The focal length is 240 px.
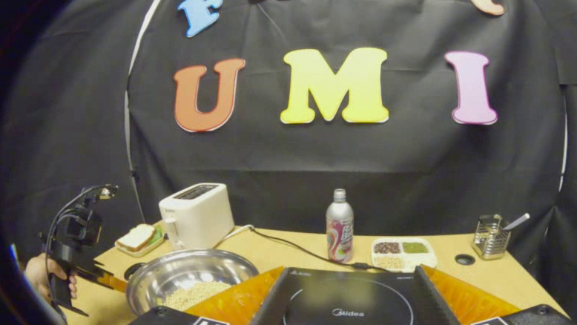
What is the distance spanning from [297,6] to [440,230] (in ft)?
3.691

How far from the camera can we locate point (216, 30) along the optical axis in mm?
855

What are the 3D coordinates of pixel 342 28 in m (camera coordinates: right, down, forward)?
(0.159, -0.569, 0.739)

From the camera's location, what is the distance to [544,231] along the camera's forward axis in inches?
18.77

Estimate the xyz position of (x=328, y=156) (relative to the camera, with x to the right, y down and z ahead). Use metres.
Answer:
(0.131, -0.024, 0.782)

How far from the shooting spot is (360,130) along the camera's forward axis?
741 mm

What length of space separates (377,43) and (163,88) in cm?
92.1

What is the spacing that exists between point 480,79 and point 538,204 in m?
0.589

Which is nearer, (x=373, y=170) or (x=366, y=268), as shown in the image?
(x=366, y=268)

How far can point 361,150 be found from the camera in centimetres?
74.3

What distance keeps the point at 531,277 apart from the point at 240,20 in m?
1.348

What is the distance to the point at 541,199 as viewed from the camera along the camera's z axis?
0.487 m

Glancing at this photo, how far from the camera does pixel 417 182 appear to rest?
68.5 centimetres

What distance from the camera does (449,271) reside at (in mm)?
384

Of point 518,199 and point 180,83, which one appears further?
point 180,83

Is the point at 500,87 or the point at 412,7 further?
the point at 412,7

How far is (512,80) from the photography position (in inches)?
19.95

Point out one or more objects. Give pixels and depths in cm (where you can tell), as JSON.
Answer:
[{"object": "cord", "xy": [360, 266]}, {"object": "wire holder", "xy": [489, 237]}, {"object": "pot", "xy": [188, 272], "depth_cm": 44.5}, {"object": "divided dish", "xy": [400, 251], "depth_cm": 50.6}, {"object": "bottle", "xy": [339, 225], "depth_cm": 50.5}]
